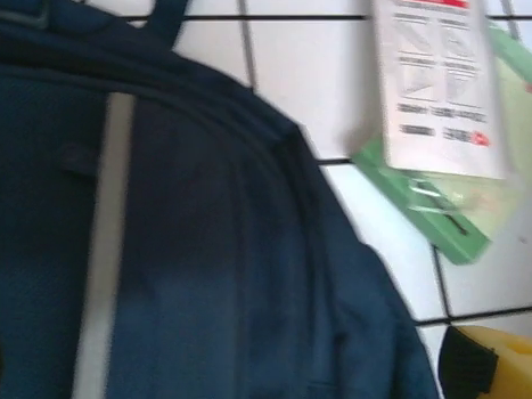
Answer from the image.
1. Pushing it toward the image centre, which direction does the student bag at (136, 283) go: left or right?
right
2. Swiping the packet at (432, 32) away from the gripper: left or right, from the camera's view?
right
